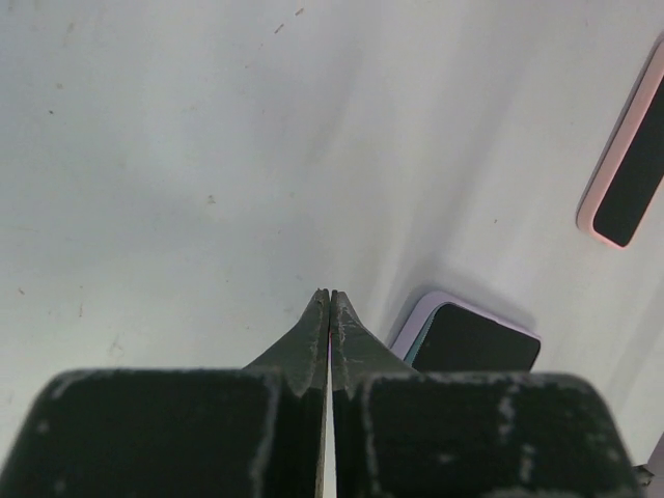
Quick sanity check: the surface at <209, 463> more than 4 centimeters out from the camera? nope
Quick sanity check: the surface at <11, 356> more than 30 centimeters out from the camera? nope
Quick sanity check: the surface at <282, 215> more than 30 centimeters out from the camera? nope
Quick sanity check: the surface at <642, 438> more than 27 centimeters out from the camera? yep
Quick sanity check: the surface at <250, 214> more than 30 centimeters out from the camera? nope
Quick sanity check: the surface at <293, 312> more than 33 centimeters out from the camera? nope
